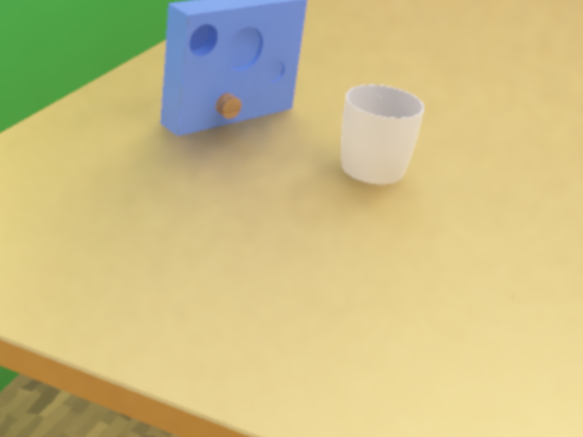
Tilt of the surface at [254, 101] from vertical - 0 deg
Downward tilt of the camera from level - 31 deg
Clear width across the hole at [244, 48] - 2 inches
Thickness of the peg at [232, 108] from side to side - 1 inch
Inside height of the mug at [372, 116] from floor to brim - 3 inches
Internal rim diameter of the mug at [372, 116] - 3 inches
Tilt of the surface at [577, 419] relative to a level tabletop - 0 deg
